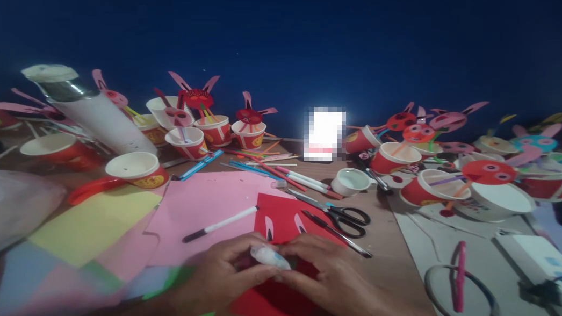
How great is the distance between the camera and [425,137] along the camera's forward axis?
349 millimetres

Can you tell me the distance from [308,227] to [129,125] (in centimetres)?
42.3

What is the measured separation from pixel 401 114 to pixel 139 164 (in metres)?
0.543

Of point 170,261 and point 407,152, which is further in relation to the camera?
point 407,152

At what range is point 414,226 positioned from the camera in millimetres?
316

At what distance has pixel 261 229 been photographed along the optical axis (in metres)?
0.296

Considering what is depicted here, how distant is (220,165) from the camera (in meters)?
0.399

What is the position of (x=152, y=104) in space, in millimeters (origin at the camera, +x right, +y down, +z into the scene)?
(-264, -146, 342)

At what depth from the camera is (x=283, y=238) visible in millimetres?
285

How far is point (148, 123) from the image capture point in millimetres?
382

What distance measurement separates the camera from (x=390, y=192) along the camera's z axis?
0.364 m

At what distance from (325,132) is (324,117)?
0.054m

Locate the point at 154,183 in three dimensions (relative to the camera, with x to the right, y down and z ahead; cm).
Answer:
(-24.1, 6.4, 31.8)

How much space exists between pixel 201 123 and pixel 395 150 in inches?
17.85

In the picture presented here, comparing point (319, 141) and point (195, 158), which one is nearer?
point (195, 158)

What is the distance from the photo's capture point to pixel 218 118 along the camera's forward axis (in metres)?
0.400

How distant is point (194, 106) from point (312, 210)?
0.379 meters

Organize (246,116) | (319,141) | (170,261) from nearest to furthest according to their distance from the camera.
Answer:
1. (170,261)
2. (246,116)
3. (319,141)

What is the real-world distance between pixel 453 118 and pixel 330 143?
0.238m

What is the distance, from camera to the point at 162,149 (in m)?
0.423

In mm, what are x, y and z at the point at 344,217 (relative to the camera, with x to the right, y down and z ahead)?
(118, 147, 316)

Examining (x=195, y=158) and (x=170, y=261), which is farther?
(x=195, y=158)

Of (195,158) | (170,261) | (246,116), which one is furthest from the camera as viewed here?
(195,158)
